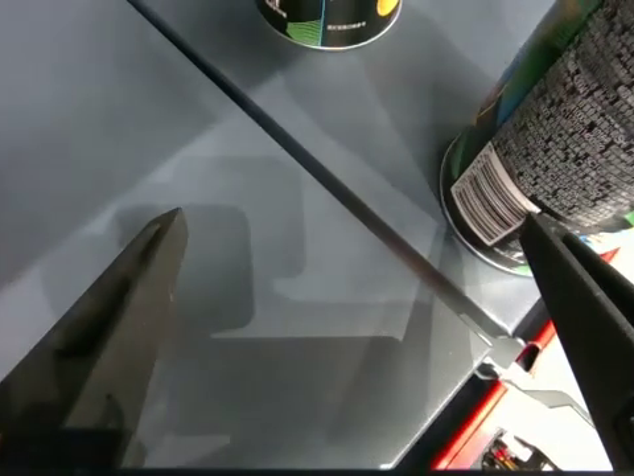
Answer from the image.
When the point at [354, 86] and the point at [425, 439] are compared by camera distance, the farther is the point at [354, 86].
The distance between the lens and the point at [441, 253] is one hundred sixty-three millimetres.
The point at [8, 261] is at a depth of one hundred fifty-five millimetres.
